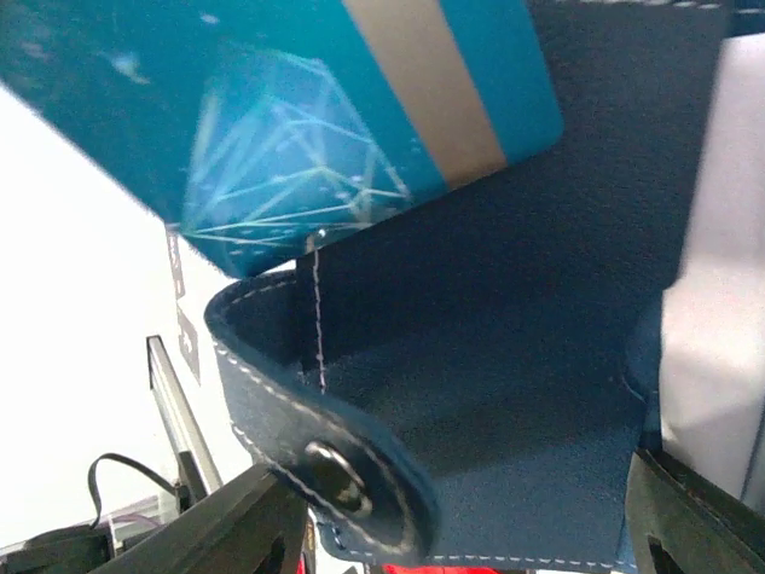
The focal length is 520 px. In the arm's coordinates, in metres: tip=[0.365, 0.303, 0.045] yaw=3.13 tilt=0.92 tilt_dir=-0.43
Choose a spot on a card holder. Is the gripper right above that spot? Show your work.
Card holder: pixel (439, 399)
Where the gripper would land: (509, 464)
Offset right in the picture ≈ -0.011 m
Offset up in the picture ≈ 0.012 m
Picture right, in the arm's axes = (cos(yaw), sin(yaw)) = (cos(3.13), sin(3.13)) = (-1.000, 0.012)
Picture up, in the arm's axes = (-sin(yaw), cos(yaw)) = (-0.012, -1.000)
Move = offset right × picture right + offset up × picture up = -0.011 × (-1.000, 0.012) + 0.012 × (-0.012, -1.000) = (0.011, -0.012) m
New position = tip + move = (0.365, 0.303) + (0.011, -0.012) = (0.376, 0.291) m
Length of the move = √(0.011² + (-0.012)²) = 0.016 m
Lined up (within 0.02 m)? 0.016 < 0.02, so yes
